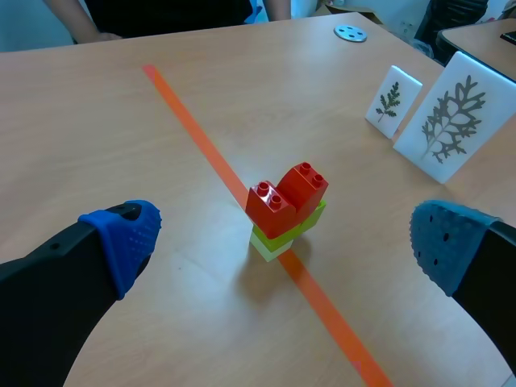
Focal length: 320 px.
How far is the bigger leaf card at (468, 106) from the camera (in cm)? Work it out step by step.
Actual span ~ 14.6 cm
Edge pixels: (425, 172), (494, 69)
Apparent span = sqrt((494 - 425)**2 + (172 - 69)**2) = 124 px
Distance = focal length * actual span / apparent span = 320 * 14.6 / 124 = 37.7 cm
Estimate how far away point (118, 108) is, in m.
0.423
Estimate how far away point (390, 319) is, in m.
0.302
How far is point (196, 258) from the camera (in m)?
0.311
